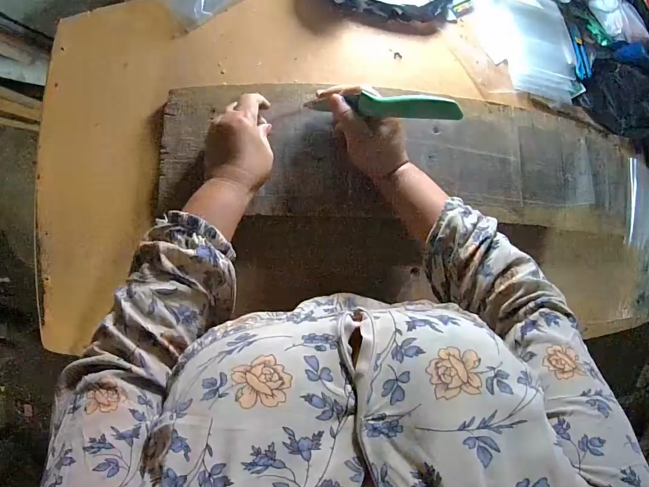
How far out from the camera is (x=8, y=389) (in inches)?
43.83

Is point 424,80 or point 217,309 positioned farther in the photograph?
point 424,80

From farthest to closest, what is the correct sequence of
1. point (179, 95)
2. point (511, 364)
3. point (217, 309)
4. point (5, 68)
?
point (5, 68) > point (179, 95) > point (217, 309) > point (511, 364)

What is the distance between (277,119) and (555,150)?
385 mm

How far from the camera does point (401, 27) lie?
45.5cm

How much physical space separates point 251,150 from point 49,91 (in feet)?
1.175

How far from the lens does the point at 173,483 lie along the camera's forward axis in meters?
0.149

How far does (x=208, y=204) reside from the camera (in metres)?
0.334

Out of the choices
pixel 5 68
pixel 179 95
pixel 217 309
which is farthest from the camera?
pixel 5 68

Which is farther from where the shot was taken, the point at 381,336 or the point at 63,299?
the point at 63,299

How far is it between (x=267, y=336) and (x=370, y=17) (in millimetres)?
445

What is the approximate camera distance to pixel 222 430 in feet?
0.585

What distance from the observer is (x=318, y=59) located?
44.7cm

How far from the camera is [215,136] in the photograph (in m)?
0.342

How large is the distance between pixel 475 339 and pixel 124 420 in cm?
24.4

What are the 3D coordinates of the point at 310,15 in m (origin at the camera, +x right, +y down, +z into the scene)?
(-0.009, -0.315, 0.444)

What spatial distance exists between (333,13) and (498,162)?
0.295 m

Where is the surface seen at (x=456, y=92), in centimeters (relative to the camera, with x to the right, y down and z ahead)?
(18.8, -20.8, 46.3)

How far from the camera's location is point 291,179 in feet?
1.358

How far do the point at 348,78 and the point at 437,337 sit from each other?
0.358 meters

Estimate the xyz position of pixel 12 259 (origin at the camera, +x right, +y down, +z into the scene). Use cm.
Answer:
(-137.7, 5.4, 122.5)

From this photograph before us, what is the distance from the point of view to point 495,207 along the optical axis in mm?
438

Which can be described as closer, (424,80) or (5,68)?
(424,80)
